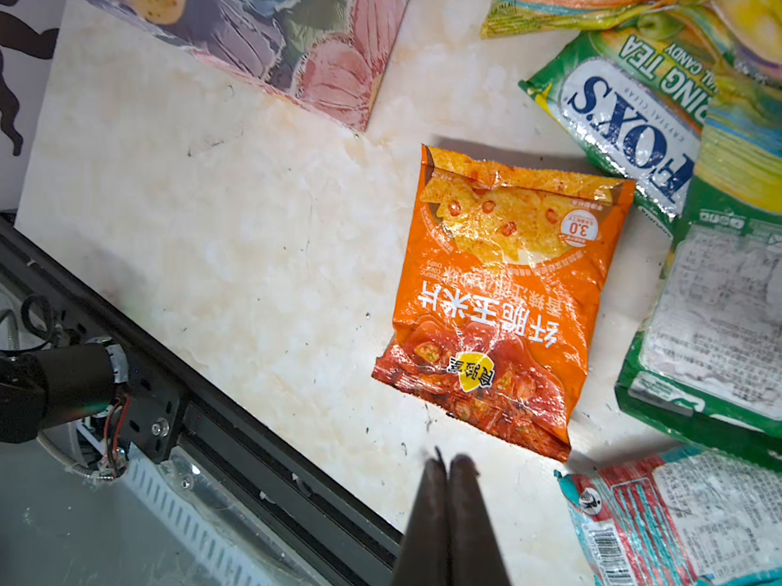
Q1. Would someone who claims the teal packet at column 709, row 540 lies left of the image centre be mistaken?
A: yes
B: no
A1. A

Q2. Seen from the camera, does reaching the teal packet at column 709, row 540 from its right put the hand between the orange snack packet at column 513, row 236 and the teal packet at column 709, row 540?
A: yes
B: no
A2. B

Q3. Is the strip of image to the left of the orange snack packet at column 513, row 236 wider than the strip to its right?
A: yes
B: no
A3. A

